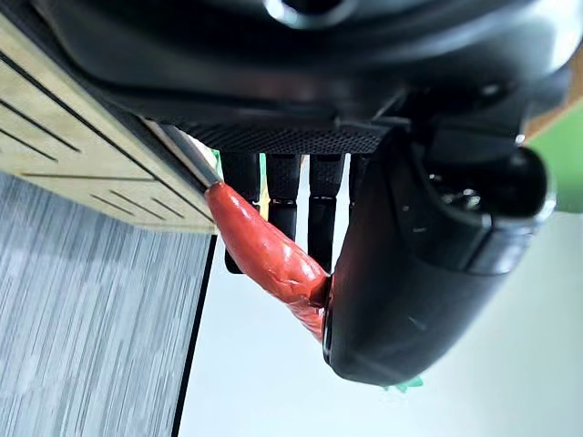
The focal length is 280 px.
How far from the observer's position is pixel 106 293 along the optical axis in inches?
41.94

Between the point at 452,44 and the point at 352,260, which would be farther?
the point at 352,260

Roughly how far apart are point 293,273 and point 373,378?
0.123ft

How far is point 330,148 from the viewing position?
0.349 ft

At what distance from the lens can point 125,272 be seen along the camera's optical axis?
1.156 meters

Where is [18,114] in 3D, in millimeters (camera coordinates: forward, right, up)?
(379, -406, 165)

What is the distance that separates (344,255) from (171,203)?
744mm

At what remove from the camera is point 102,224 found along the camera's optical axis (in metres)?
1.008

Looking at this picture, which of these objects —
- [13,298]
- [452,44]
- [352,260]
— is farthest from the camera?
[13,298]

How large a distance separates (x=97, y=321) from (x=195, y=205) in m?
0.731

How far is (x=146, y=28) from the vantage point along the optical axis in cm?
4.2

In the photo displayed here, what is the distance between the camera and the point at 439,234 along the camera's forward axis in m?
0.046

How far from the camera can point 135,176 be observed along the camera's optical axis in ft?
1.846

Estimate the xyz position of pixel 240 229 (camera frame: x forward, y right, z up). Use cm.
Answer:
(9.1, -2.2, 0.0)

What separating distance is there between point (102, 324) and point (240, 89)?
1.331 meters

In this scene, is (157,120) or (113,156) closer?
(157,120)

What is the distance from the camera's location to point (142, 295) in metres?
1.290

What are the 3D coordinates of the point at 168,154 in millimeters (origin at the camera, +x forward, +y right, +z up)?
(405, -202, 113)

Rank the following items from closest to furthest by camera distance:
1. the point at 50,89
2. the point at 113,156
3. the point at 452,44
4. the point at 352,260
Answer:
the point at 452,44
the point at 352,260
the point at 50,89
the point at 113,156

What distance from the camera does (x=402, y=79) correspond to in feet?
0.146

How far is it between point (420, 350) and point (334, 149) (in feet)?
0.245

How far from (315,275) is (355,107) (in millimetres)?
55

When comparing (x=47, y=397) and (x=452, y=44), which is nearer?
(x=452, y=44)
